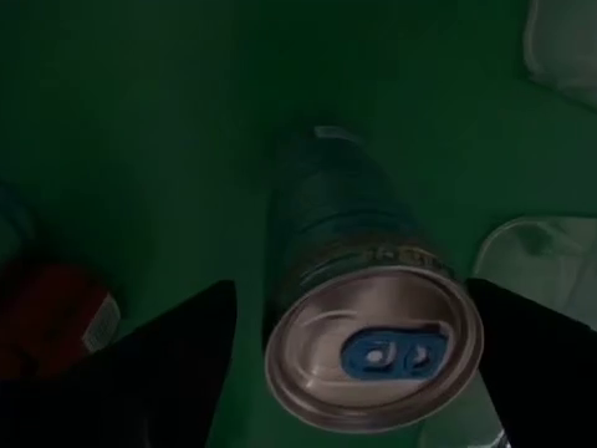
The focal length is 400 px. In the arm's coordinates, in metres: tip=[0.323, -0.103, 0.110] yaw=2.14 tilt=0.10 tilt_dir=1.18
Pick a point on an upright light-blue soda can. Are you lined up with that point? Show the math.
Upright light-blue soda can: pixel (367, 310)
Going straight down, the gripper lands at: (339, 294)
Offset right in the image: about 0.003 m
Offset up in the image: about 0.010 m (measured parallel to the ground, though from here the point appears below the landing spot)
Image right, in the arm's axes = (cos(yaw), sin(yaw)) = (cos(2.14), sin(2.14)) = (-0.539, 0.842)
Image up, in the arm's axes = (-sin(yaw), cos(yaw)) = (-0.842, -0.539)
Move = offset right * image right + offset up * image up = 0.003 * (-0.539, 0.842) + 0.010 * (-0.842, -0.539) = (-0.010, -0.003) m
Target = tip + move = (0.323, -0.103) + (-0.010, -0.003) = (0.313, -0.106) m
Length of the move = sqrt((-0.010)^2 + (-0.003)^2) = 0.010 m
Lined up (within 0.02 m)? 0.010 < 0.02, so yes
